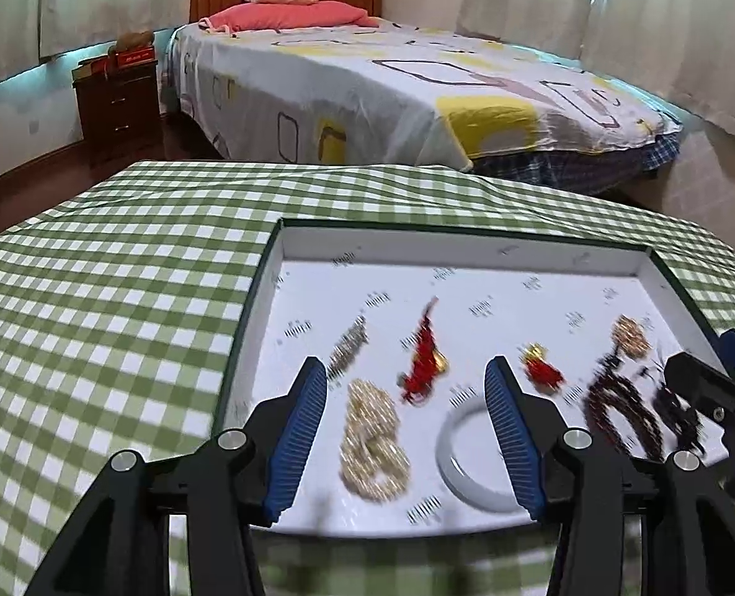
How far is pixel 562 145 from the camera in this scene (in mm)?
627

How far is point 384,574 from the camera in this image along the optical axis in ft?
0.450

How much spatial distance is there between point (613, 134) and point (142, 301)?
1037mm

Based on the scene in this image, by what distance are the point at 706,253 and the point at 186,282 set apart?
0.639 m

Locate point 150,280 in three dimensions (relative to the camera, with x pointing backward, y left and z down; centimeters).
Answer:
(-26.4, 17.0, -1.1)

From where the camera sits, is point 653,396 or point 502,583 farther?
point 653,396

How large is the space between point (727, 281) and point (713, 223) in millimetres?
1349

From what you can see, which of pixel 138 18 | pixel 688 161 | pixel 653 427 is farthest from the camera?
pixel 138 18

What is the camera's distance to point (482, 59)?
0.961m

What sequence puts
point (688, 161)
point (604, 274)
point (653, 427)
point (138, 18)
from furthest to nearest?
point (138, 18) > point (688, 161) > point (604, 274) > point (653, 427)

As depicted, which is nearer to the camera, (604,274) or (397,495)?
(397,495)

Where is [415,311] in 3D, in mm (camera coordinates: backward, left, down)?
(-256, -32, 9)

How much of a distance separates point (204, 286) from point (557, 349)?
0.254m

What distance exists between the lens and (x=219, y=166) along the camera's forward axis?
0.463 m

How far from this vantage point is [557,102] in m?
0.691

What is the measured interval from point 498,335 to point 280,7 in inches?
80.49

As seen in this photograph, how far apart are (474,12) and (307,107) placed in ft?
5.419

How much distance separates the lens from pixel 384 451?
169 millimetres

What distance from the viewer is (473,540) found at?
0.148 m

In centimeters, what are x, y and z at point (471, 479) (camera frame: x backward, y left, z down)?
(-16.9, -4.9, 9.0)

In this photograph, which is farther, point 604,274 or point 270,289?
point 604,274

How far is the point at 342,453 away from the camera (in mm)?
168

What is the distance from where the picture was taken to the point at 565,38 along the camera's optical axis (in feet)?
4.139
